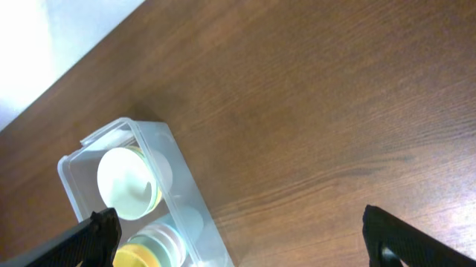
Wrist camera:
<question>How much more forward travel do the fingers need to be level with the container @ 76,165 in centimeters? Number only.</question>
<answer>28.5</answer>
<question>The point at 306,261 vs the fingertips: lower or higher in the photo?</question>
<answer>lower</answer>
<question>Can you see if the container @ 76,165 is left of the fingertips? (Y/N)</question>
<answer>Y</answer>
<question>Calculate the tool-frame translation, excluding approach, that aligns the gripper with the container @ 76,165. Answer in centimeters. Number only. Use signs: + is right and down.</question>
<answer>-28.2, 15.7</answer>
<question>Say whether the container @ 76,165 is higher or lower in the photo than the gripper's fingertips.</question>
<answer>higher</answer>
